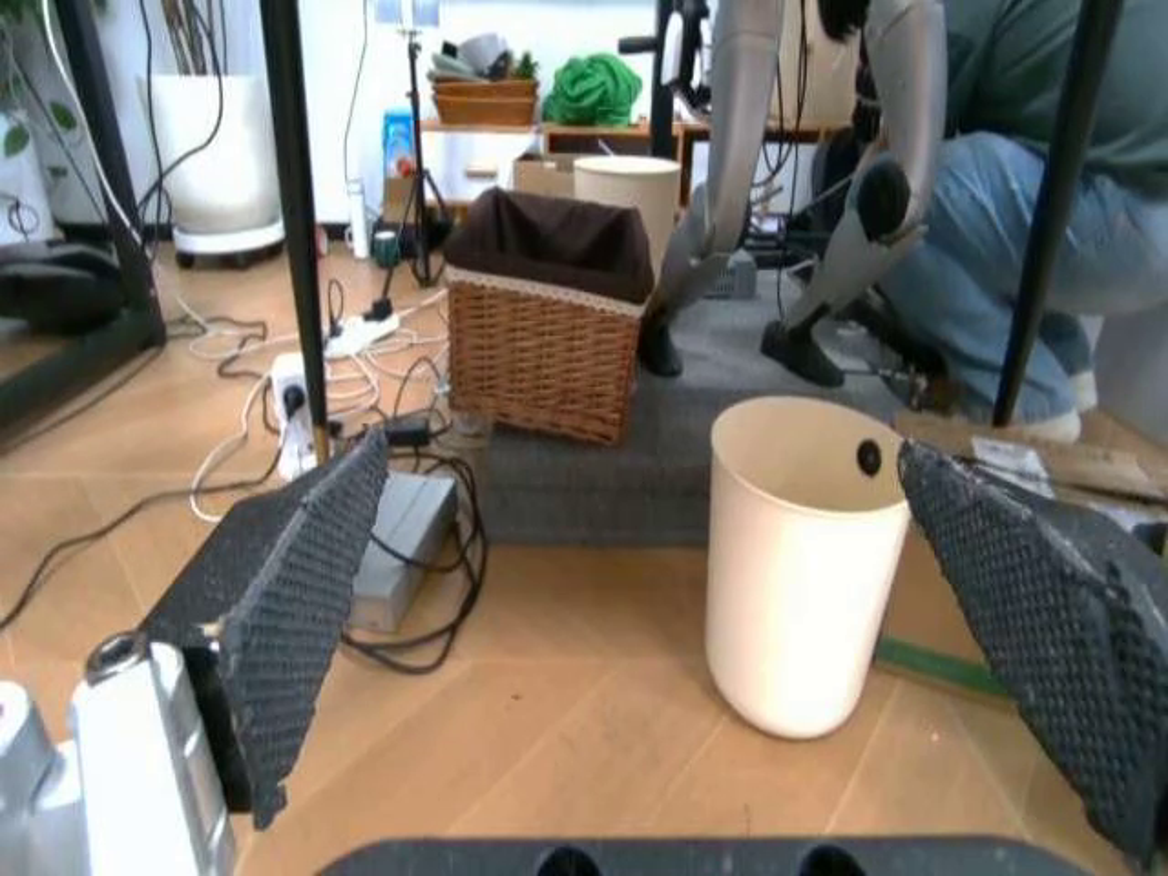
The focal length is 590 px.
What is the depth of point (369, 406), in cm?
137.3
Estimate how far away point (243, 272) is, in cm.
221.1
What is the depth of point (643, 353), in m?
1.25
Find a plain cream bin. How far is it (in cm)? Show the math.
Location: (803, 555)
Edge pixels: (707, 565), (894, 570)
Size in the image = √((894 − 707)² + (570 − 565)²) = 187 px
Real size ≈ 20.0 cm
Depth = focal length × real size / size in the image = 590 × 20.0 / 187 = 63.1 cm
